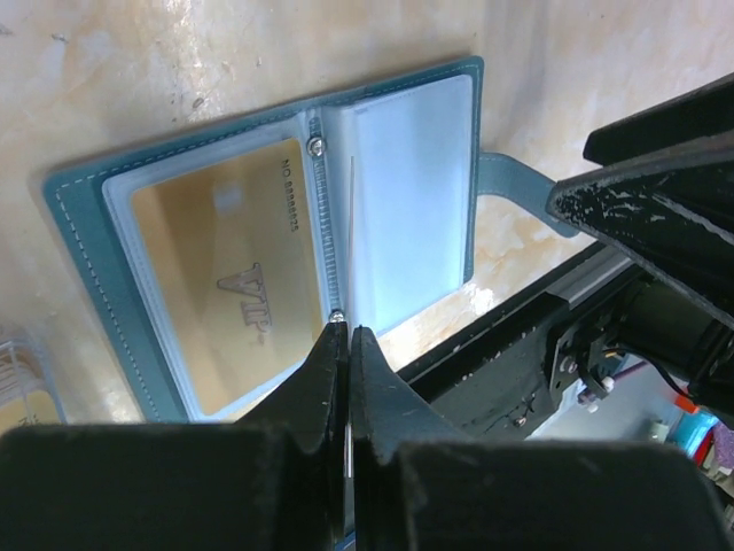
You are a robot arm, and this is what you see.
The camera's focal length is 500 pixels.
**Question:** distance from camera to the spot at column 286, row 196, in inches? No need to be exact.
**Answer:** roughly 6 inches

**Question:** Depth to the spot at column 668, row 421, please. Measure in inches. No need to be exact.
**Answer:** roughly 28 inches

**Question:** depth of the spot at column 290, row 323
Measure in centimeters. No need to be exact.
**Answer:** roughly 19 centimeters

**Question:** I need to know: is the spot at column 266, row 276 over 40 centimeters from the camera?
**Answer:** no

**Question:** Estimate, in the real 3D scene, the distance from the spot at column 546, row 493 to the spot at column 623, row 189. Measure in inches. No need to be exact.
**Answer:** roughly 6 inches

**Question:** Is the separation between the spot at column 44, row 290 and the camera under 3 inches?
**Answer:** no

